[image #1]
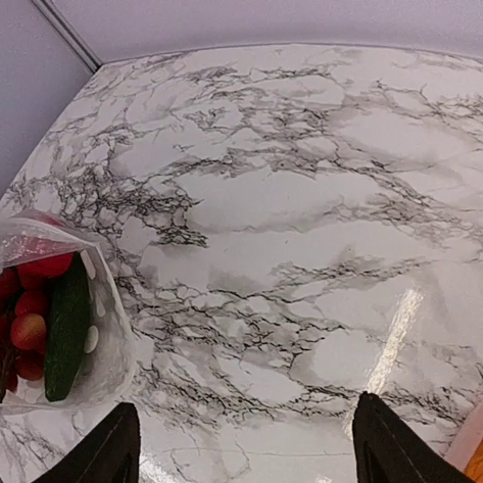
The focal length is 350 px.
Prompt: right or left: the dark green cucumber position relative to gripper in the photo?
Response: left

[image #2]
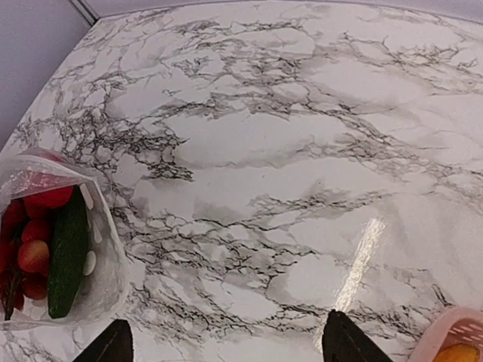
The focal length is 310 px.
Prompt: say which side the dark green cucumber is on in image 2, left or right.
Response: left

